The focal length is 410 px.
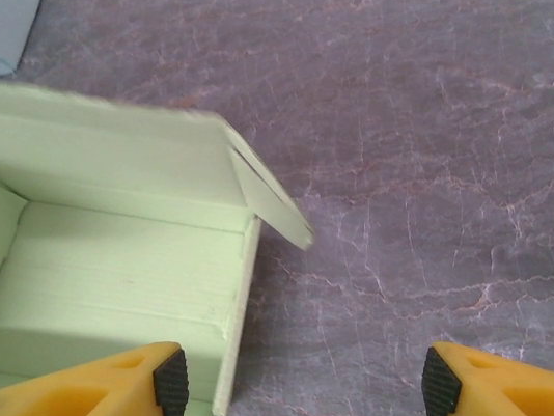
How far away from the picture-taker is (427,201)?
0.223 meters

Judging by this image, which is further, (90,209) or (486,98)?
(90,209)

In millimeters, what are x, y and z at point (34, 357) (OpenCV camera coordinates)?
(-138, 85, 238)

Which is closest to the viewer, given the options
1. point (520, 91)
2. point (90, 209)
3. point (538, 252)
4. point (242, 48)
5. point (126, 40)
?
point (538, 252)

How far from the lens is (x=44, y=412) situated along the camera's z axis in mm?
70

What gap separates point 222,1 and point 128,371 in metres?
0.340

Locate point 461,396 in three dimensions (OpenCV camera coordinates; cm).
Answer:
(3.3, 3.4, 7.1)

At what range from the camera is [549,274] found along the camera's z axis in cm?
18.8

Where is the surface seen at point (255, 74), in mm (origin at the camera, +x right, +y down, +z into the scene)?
(-16, -100, 305)

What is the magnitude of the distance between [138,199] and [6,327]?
0.360 ft

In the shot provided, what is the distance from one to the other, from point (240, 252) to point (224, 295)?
27 mm

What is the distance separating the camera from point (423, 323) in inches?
8.00

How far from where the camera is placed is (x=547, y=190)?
20.1cm

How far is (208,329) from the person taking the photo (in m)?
0.239

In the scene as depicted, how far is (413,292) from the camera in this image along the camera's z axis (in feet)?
0.690

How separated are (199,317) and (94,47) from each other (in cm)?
29.4

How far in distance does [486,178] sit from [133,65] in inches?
11.89

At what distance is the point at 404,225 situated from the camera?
0.224 metres

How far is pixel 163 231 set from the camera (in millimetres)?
256

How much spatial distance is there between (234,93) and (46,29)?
0.267 meters

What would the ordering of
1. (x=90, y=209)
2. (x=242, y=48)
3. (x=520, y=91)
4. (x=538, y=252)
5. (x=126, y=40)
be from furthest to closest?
1. (x=126, y=40)
2. (x=242, y=48)
3. (x=90, y=209)
4. (x=520, y=91)
5. (x=538, y=252)

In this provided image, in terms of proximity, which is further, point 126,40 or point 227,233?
point 126,40

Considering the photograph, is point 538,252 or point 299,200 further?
point 299,200
